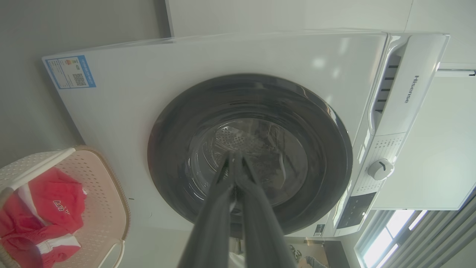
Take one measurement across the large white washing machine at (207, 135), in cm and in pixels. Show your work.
Physical size: about 82.7 cm
Edge pixels: (83, 137), (408, 132)
Apparent size = sqrt((408 - 83)^2 + (137 - 132)^2) = 325 px
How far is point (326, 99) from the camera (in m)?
0.371
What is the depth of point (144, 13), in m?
0.835
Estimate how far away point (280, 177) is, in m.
0.511
